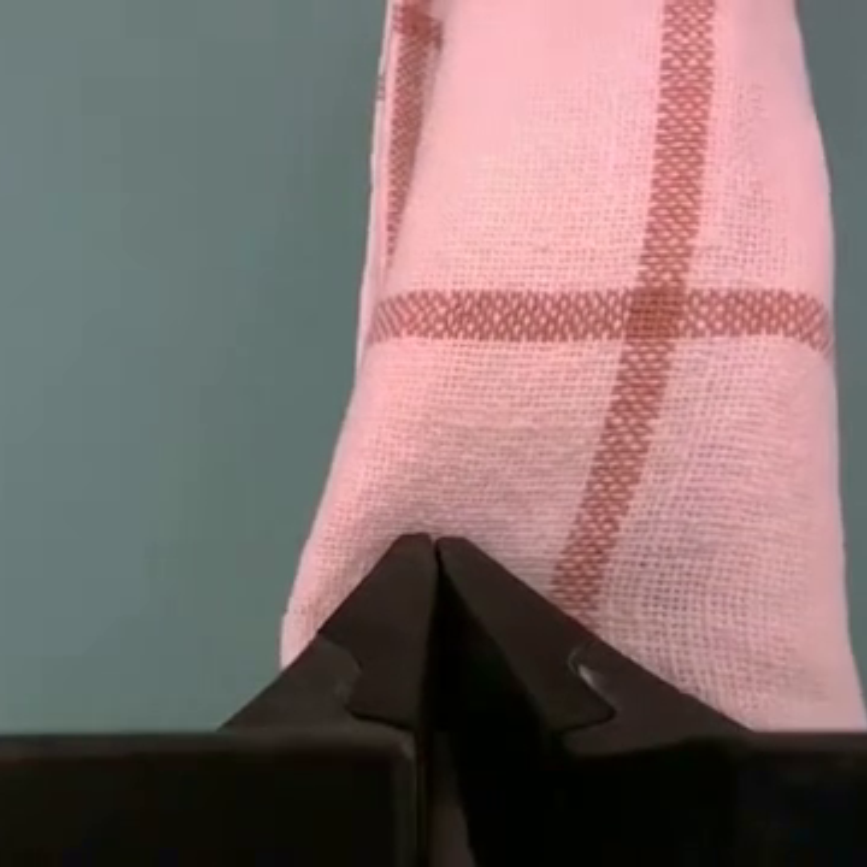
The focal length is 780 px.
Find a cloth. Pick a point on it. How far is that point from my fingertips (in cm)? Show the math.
Where the fingertips would meet: at (431, 577), depth ~ 11.0 cm
Cloth: at (588, 425), depth ~ 10.7 cm
Forward = object depth - fingertip depth = 10.7 - 11.0 = -0.3 cm
Right of the fingertips ~ 2.1 cm
Down from the fingertips ~ -2.1 cm
Total distance = sqrt(forward**2 + right**2 + down**2) = sqrt((-0.3)**2 + 2.1**2 + (-2.1)**2) = 3.0 cm
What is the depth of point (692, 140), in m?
0.113
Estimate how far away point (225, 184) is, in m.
0.190
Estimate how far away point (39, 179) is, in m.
0.198
